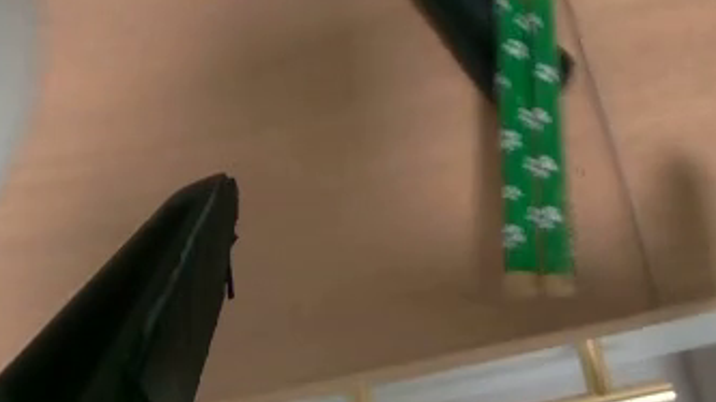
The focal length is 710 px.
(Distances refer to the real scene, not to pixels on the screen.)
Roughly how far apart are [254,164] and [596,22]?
0.315ft

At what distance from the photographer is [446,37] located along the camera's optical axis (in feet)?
0.61

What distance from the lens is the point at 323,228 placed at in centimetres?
17.5

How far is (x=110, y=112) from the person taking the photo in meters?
0.20

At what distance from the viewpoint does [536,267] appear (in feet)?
0.52

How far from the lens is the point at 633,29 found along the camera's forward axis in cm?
17.6

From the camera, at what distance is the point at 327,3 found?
0.659 ft

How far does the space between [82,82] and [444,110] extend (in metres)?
0.10

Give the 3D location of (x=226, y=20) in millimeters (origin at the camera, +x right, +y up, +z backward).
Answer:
(-36, 51, -207)

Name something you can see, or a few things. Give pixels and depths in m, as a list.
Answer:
- counter (265, 175): 0.184 m

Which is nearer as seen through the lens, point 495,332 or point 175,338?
point 175,338

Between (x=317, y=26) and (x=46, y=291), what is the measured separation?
0.10 meters

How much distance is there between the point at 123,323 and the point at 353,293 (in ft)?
0.26

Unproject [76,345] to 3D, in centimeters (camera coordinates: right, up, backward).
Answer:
(-3.4, -1.8, -9.0)

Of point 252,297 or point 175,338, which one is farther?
point 252,297

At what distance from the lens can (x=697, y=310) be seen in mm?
151

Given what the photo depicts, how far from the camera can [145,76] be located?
0.21m
